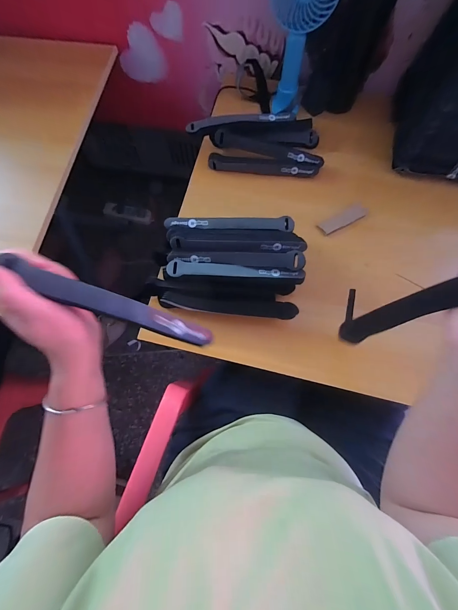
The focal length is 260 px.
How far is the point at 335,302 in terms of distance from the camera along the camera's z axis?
437mm

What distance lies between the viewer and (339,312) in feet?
1.40

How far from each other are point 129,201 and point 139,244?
20.9 centimetres

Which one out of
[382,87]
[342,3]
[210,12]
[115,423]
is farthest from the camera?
[115,423]

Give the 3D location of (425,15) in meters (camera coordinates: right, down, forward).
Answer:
(0.359, -0.531, 0.481)

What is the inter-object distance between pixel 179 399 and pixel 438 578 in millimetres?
323

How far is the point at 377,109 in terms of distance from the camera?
573 millimetres

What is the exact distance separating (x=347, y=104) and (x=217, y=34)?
0.31 metres

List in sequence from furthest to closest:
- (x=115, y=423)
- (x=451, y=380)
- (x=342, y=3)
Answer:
(x=115, y=423) > (x=342, y=3) > (x=451, y=380)

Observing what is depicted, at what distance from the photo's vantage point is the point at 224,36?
55.5 centimetres

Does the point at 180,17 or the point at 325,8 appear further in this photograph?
the point at 180,17

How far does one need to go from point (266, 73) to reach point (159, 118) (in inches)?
11.94

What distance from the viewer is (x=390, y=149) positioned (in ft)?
1.71

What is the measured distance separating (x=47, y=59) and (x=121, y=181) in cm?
48.5

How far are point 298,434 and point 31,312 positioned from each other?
14.74 inches

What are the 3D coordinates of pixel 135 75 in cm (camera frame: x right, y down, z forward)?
(-23.1, -56.8, 65.0)

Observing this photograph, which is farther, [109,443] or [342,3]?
[342,3]

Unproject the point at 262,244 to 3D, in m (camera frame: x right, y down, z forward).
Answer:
(0.050, -0.089, 0.388)

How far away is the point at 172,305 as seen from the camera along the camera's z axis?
0.40 meters

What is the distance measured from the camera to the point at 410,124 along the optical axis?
18.54 inches

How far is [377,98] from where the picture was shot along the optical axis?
583 millimetres

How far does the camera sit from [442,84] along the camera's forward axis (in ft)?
1.33

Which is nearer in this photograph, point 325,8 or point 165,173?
point 325,8
